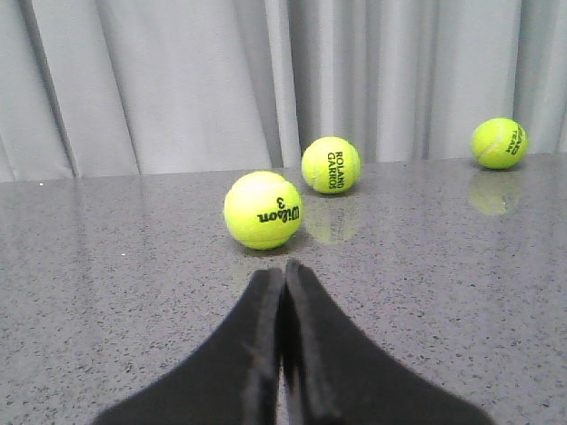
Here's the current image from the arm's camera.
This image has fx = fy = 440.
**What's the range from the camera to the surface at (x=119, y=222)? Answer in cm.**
Roughly 48.9 cm.

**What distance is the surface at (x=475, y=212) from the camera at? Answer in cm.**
Roughly 45.2 cm.

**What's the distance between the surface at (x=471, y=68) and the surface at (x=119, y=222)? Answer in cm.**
Roughly 50.8 cm.

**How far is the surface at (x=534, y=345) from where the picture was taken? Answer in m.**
Roughly 0.259 m.

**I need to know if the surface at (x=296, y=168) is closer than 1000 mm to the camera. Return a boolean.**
True

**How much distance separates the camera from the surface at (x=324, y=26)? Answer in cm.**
Roughly 60.3 cm.

